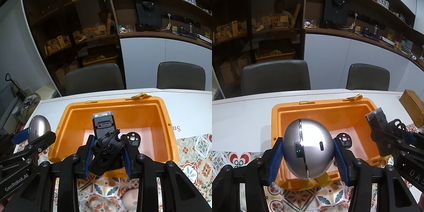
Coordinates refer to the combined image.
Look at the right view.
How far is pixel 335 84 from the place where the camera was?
109.9 cm

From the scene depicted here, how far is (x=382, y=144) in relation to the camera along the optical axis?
0.402 feet

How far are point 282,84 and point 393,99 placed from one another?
2.314 ft

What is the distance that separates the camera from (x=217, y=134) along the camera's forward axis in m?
0.297

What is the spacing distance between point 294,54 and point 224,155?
3.046 ft

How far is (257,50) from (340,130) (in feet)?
3.595

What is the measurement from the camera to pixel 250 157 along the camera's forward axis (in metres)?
0.280

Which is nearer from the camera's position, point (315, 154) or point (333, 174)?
point (315, 154)

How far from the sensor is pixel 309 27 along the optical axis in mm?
774

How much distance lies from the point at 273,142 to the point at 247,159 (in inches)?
7.45

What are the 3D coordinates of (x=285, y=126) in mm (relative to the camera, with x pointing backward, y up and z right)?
(-300, -58, -90)

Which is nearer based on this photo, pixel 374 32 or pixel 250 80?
pixel 250 80

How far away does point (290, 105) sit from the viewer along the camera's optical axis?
0.874 feet

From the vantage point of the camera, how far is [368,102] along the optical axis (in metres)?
0.324

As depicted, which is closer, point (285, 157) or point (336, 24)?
point (285, 157)

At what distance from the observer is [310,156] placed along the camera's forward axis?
0.299 feet

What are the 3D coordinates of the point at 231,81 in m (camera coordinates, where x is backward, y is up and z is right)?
(-0.861, 0.268, -0.869)
